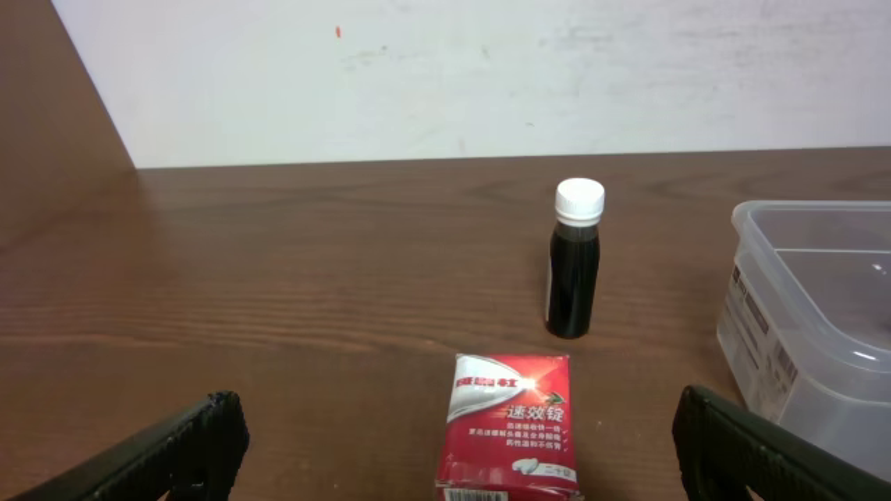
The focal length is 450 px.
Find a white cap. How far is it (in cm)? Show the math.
Position in the image: (579, 192)
Edge pixels: (580, 178), (580, 226)
Size in pixels = 226 - 178 = 48 px
Real size: about 3.0 cm
Distance = focal length * real size / size in pixels = 450 * 3.0 / 48 = 28.1 cm
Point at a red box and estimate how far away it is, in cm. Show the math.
Position in the image: (508, 451)
Edge pixels: (447, 427), (570, 427)
Size in pixels = 570 - 447 = 123 px
Real size: about 6.3 cm
Distance = focal length * real size / size in pixels = 450 * 6.3 / 123 = 23.0 cm
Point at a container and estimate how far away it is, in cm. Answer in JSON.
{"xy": [805, 317], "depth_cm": 19.8}
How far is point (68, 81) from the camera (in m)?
0.581
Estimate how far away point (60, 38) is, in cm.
56.9
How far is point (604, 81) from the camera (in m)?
0.539
